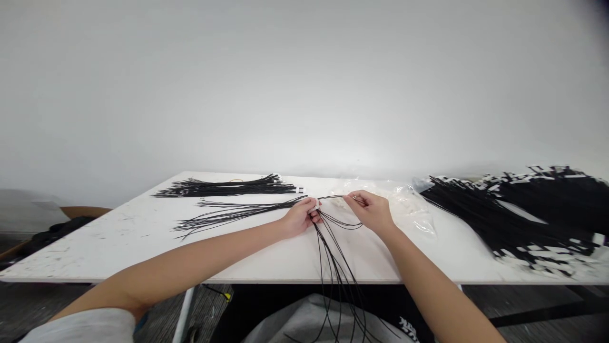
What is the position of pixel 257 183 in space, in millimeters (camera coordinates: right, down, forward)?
(-178, 62, 505)

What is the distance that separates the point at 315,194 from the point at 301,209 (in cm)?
14.3

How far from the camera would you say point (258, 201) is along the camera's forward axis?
42.4cm

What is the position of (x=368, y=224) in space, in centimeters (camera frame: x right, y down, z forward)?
(11.2, 13.9, 28.7)

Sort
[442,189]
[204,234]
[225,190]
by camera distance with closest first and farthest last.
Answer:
[204,234], [225,190], [442,189]

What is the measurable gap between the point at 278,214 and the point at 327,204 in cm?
14.4

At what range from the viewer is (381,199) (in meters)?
0.291

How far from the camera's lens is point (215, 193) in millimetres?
448

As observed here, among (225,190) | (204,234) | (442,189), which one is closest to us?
(204,234)

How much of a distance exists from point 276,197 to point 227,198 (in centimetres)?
14.1

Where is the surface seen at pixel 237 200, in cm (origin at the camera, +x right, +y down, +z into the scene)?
(-20.6, 11.5, 42.3)

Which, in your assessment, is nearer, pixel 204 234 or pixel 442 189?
pixel 204 234

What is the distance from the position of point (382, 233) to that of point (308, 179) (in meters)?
0.330

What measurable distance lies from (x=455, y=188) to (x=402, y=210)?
0.268 m

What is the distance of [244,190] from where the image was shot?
466mm

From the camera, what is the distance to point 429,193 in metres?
0.511

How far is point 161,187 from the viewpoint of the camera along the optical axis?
0.462 metres

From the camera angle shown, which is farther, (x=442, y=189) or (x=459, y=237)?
(x=442, y=189)

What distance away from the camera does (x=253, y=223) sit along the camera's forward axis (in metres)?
0.349

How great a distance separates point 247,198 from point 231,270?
22.2 centimetres

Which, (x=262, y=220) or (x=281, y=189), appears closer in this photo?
(x=262, y=220)

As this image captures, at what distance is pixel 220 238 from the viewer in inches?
10.16

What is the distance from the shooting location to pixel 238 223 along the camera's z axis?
346 millimetres
